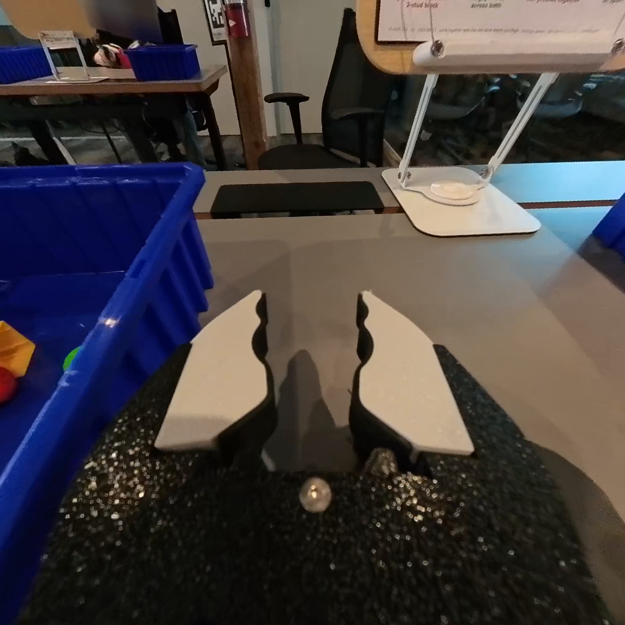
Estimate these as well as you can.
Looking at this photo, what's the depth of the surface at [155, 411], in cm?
Approximately 6.9 cm
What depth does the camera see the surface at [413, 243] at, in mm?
Approximately 323 mm
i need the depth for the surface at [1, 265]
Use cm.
Approximately 26.2 cm
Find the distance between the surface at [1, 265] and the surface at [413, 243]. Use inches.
Approximately 17.4 in
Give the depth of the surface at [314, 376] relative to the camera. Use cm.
Approximately 20.1 cm
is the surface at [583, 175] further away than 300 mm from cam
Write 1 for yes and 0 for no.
1
